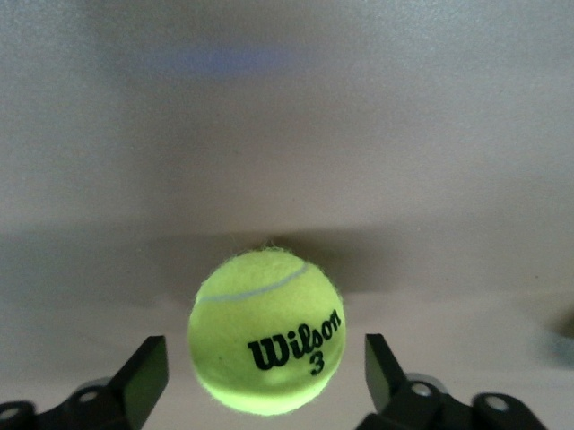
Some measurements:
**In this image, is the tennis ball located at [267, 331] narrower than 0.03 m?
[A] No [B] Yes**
[A] No

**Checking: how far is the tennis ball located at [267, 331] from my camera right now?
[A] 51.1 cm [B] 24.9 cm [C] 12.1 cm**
[C] 12.1 cm

